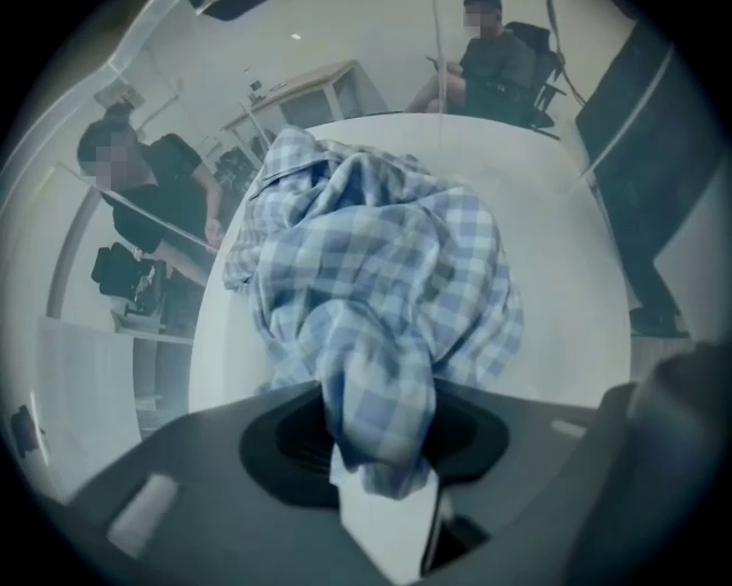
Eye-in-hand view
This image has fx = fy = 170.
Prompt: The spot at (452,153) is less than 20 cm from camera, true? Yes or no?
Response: No.

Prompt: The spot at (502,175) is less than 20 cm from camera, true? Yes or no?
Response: No.

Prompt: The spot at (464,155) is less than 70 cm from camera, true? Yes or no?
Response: Yes.

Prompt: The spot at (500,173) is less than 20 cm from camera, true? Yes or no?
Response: No.

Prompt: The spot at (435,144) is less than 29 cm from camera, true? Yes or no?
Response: No.

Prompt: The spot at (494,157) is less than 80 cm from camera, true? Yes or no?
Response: Yes.

